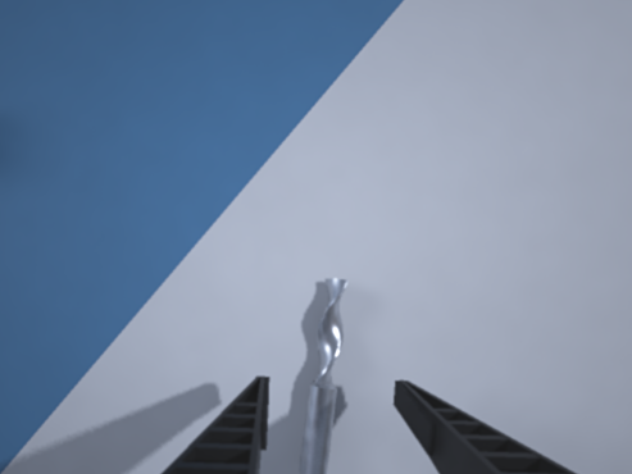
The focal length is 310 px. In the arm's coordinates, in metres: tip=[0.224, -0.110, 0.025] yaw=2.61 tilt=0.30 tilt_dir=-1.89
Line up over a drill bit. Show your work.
Drill bit: at (323, 388)
Where the gripper would land: (327, 382)
Gap right in the picture ≈ -0.002 m
Gap up in the picture ≈ -0.002 m
Picture right, in the arm's axes = (cos(yaw), sin(yaw)) = (cos(2.61), sin(2.61)) = (-0.862, 0.507)
Picture up, in the arm's axes = (-sin(yaw), cos(yaw)) = (-0.507, -0.862)
Move = gap right × picture right + gap up × picture up = -0.002 × (-0.862, 0.507) + (-0.002) × (-0.507, -0.862) = (0.003, 0.001) m
New position = tip + move = (0.224, -0.110) + (0.003, 0.001) = (0.227, -0.109) m
Length of the move = √(0.003² + 0.001²) = 0.003 m
Already lined up (within 0.02 m)? 0.003 < 0.02, so yes
